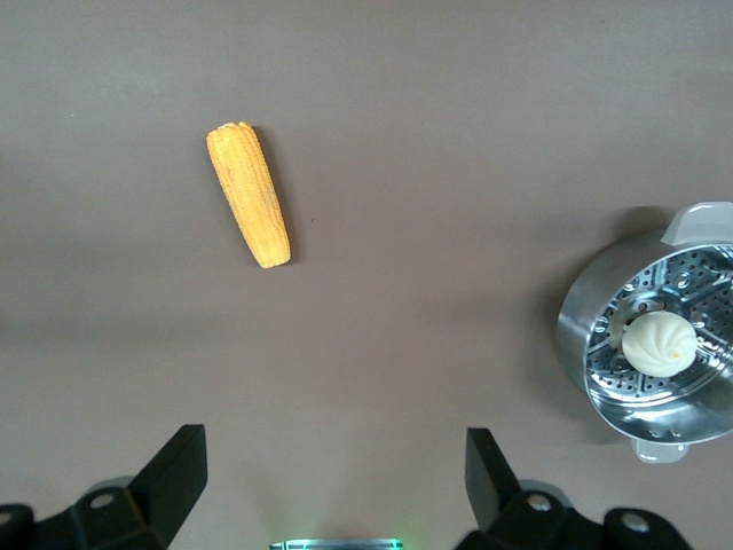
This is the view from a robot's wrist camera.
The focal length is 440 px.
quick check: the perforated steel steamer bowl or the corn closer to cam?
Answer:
the corn
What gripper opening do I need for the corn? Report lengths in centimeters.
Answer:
4.7 cm
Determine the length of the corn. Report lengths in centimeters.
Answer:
15.1 cm
